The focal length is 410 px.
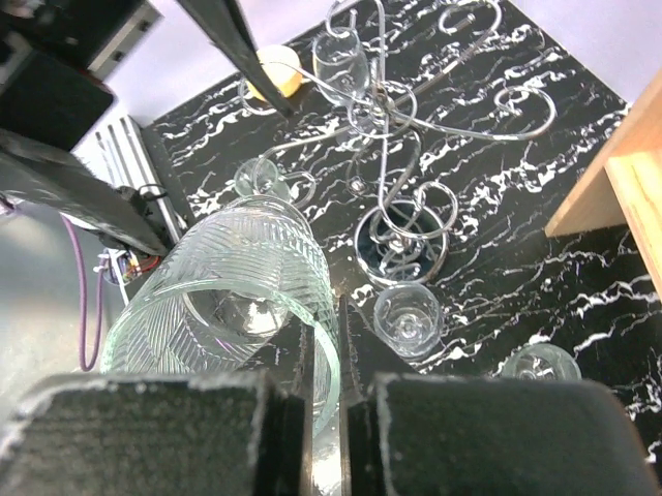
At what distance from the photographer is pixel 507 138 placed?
64.8 cm

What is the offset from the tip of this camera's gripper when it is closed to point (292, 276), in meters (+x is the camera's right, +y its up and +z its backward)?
(-0.011, 0.012, 0.026)

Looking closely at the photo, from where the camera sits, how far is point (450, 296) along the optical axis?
0.593 meters

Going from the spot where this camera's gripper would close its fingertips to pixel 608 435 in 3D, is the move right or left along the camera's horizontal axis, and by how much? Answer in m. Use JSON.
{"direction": "right", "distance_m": 0.023}

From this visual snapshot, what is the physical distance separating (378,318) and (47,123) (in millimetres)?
356

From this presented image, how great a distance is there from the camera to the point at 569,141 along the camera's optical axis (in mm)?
638

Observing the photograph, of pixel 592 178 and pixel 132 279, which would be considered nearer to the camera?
pixel 592 178

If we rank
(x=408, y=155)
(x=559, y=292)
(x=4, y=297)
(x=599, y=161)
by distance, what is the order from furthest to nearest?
(x=4, y=297) > (x=408, y=155) > (x=559, y=292) > (x=599, y=161)

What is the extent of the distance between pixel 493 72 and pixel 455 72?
0.065 meters

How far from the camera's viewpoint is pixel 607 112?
641mm

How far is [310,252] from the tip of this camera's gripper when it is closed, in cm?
2.1

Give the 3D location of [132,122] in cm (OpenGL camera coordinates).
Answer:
(-42.2, 27.2, -83.9)

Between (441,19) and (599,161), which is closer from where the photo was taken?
(599,161)

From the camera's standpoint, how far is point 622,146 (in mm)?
380

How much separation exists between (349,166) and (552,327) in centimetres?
39.9

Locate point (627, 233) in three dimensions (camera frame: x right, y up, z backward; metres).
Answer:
(0.419, 0.028, -0.574)

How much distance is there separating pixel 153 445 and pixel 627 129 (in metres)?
0.447

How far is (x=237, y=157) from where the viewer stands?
75.0 cm

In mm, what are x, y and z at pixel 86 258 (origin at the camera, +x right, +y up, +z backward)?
(-456, -12, -736)

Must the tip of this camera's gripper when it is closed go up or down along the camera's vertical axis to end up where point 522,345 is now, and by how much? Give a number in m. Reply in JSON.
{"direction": "down", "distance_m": 0.108}

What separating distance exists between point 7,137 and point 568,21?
78.5 centimetres

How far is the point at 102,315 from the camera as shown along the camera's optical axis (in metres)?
0.691

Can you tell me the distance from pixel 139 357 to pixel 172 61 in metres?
0.827

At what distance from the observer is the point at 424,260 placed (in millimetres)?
607

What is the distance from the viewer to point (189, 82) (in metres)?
0.826

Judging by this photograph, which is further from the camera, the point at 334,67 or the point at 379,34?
the point at 379,34

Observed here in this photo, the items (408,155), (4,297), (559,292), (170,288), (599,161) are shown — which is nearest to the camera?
(170,288)
